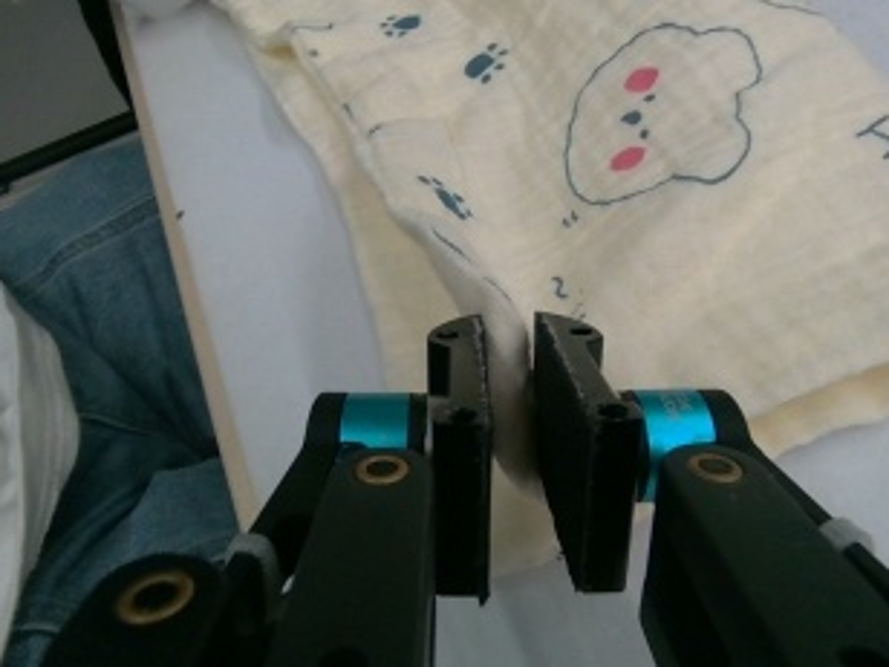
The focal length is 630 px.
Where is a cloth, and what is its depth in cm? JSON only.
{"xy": [645, 166], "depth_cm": 17.1}
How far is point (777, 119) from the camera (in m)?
0.17
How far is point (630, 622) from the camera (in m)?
0.12
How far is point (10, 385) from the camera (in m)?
0.24
